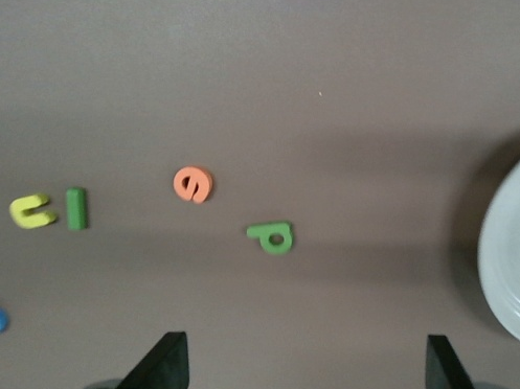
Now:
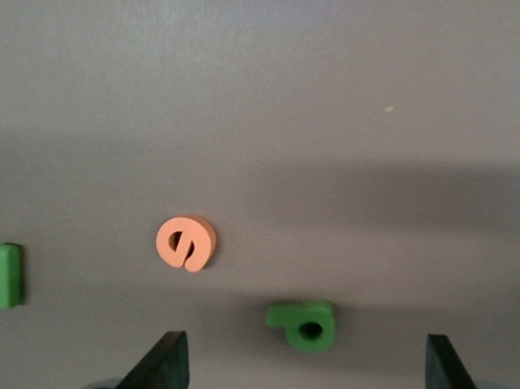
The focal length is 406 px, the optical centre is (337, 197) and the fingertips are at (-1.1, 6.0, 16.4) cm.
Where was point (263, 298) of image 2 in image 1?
[244, 219]
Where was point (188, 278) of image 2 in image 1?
[195, 208]
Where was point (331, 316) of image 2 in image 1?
[289, 229]
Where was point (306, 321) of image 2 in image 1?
[273, 233]
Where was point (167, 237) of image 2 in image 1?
[181, 181]
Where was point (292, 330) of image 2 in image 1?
[264, 239]
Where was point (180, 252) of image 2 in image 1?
[189, 190]
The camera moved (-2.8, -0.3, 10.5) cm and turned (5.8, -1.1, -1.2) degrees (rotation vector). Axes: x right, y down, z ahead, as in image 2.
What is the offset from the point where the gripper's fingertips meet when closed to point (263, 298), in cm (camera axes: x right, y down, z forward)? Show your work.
Same point in image 1: (244, 219)
Lens distortion: small
Without the rotation = (244, 219) rotated by (-5.8, 1.1, 1.2) degrees = (250, 259)
Parallax in y = 259 − 298 = -39 px
Pixels from centre = 259 − 197 = 62 px
Depth = (focal length × move down − pixels from centre × move ahead) / parallax = (406 × (-0.3) − 62 × 10.5) / (-39) = (-121.8 − 651) / (-39) = -772.8 / (-39) = 19.8 cm
Right of the camera = (x − centre x) × depth / focal length = (263 − 337) × 19.8 / 406 = -3.6 cm
Down from the camera = (y − centre y) × depth / focal length = (298 − 197) × 19.8 / 406 = 4.9 cm
Offset = (right, down, depth) − fingertips = (-3.6, 4.9, 19.8) − (-1.1, 6.0, 16.4) = (-2.5, -1.1, 3.4) cm
If I closed now, would that point be between the fingertips? no
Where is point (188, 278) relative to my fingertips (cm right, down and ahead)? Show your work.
Same point in image 1: (195, 208)
Lens distortion: small
Without the rotation = (195, 208) rotated by (-5.8, 1.1, 1.2) degrees = (202, 246)
Parallax in y = 246 − 278 = -32 px
Pixels from centre = 246 − 197 = 49 px
Depth = (focal length × move down − pixels from centre × move ahead) / parallax = (406 × (-0.3) − 49 × 10.5) / (-32) = (-121.8 − 514.5) / (-32) = -636.3 / (-32) = 19.9 cm
Right of the camera = (x − centre x) × depth / focal length = (188 − 337) × 19.9 / 406 = -7.3 cm
Down from the camera = (y − centre y) × depth / focal length = (278 − 197) × 19.9 / 406 = 4.0 cm
Offset = (right, down, depth) − fingertips = (-7.3, 4.0, 19.9) − (-1.1, 6.0, 16.4) = (-6.2, -2.0, 3.5) cm
If I closed now, would that point be between the fingertips? no
